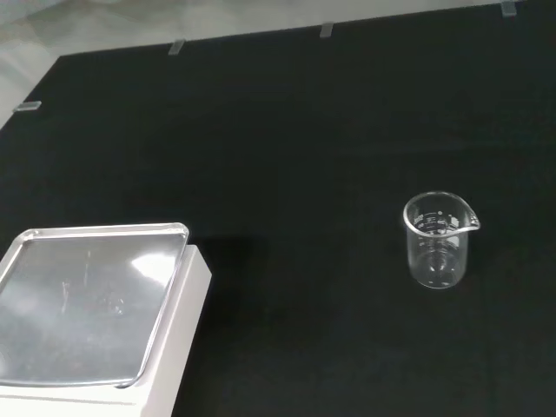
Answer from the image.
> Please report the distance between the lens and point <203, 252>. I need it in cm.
About 57.0 centimeters from the camera.
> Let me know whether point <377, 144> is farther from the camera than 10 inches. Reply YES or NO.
YES
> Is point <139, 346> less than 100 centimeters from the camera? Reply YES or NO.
YES
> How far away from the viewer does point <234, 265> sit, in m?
Around 0.549 meters.
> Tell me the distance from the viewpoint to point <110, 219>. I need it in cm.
The depth is 63.8 centimeters.
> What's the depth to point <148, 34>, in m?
Approximately 1.176 meters.
